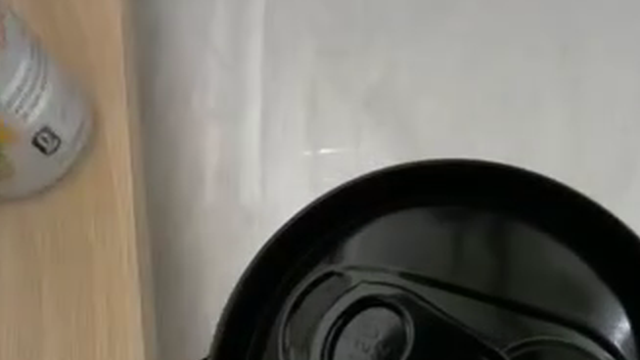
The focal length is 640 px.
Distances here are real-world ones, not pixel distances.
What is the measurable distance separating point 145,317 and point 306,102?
127 millimetres

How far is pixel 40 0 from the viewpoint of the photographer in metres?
0.288

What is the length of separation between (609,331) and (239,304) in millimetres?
43

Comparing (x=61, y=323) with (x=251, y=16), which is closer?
(x=61, y=323)

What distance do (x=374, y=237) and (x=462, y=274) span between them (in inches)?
0.45

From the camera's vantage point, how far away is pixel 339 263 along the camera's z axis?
0.076 meters

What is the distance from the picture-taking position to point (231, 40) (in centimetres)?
32.0

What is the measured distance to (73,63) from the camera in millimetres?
268

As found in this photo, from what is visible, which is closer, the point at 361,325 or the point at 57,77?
the point at 361,325

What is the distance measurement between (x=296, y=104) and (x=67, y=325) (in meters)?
0.139

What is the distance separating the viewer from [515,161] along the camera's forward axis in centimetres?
26.4

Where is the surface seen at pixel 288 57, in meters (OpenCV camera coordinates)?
(-0.014, -0.057, 0.309)

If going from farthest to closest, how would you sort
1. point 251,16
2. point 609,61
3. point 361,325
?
point 251,16, point 609,61, point 361,325

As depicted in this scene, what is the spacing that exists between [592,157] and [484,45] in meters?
0.073

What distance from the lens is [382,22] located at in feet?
1.015

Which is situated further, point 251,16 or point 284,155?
point 251,16

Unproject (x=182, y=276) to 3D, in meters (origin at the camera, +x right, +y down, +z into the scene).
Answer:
(-0.057, 0.041, 0.265)

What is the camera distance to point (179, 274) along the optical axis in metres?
0.266

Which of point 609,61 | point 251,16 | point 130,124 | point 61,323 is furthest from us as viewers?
point 251,16

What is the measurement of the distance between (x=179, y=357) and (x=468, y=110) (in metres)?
0.161

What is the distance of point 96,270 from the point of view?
0.727 feet

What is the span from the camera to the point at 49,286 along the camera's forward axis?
0.221 metres

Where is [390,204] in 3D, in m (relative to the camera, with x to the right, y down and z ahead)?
(0.009, 0.003, 0.077)
